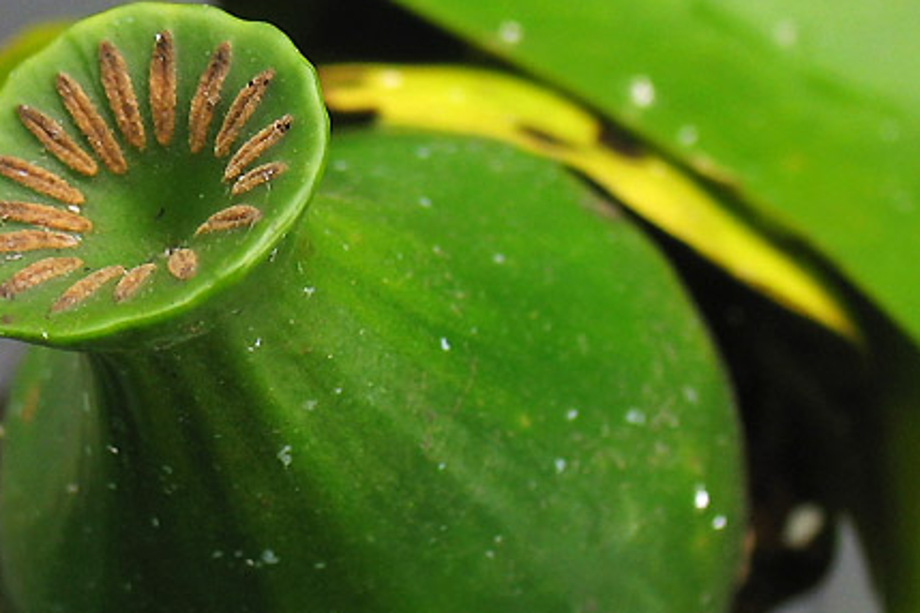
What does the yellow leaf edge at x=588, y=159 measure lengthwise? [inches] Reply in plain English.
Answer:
About 1.0 inches.
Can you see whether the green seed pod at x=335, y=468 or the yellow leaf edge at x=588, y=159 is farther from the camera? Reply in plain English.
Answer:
The yellow leaf edge is the more distant one.
